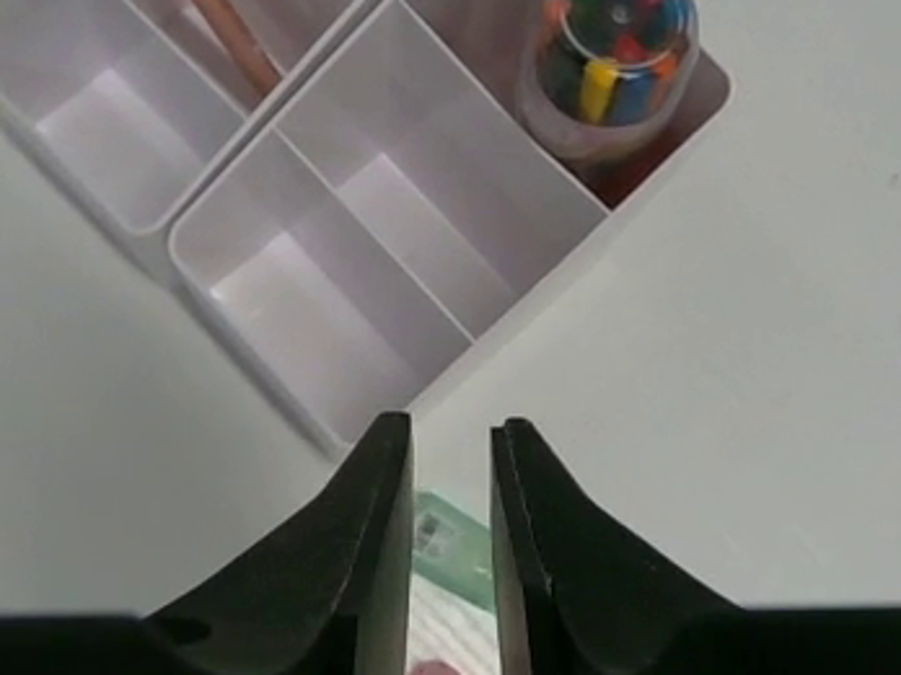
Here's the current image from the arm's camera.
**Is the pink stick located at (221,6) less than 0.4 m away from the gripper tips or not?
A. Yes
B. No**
A.

